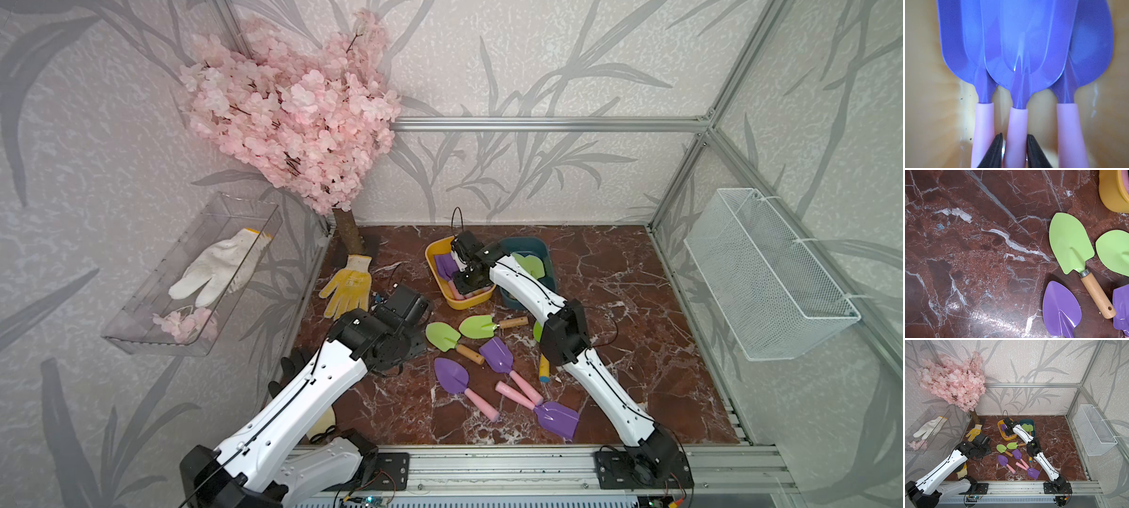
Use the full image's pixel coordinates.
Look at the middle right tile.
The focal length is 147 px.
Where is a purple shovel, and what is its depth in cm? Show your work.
Position in the image: (1061, 309)
Edge pixels: (1052, 335), (1068, 289)
Size in pixels = sqrt((1068 - 1052)^2 + (335 - 289)^2) = 49 px
Actual size: about 8.4 cm
Distance from the camera = focal length * actual size / size in pixels = 147 * 8.4 / 49 = 25.2 cm
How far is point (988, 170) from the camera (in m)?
0.233
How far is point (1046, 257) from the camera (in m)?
0.260
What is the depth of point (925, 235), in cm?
22.6
